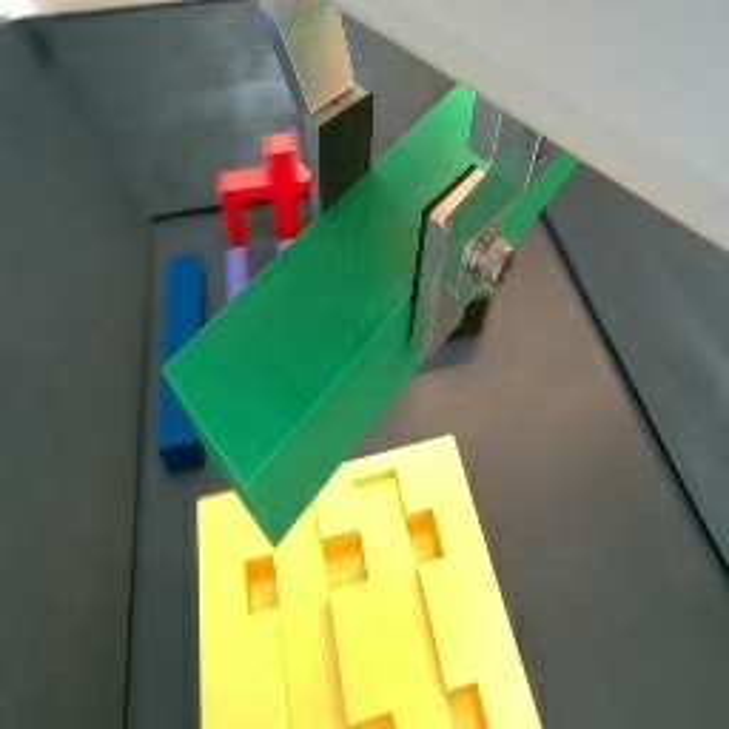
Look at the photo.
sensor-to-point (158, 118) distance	23.0 inches
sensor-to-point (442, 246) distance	4.7 inches
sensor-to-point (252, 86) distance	23.2 inches
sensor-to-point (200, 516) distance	14.5 inches
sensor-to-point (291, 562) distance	14.3 inches
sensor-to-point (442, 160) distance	6.6 inches
